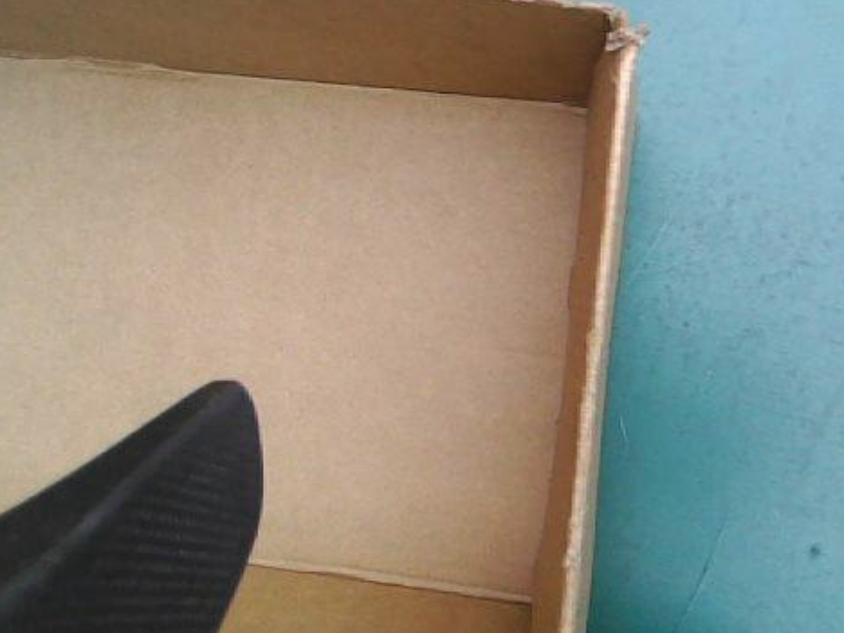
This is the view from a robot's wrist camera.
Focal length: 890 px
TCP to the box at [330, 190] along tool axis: 8.4 inches
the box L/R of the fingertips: left
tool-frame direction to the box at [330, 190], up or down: down
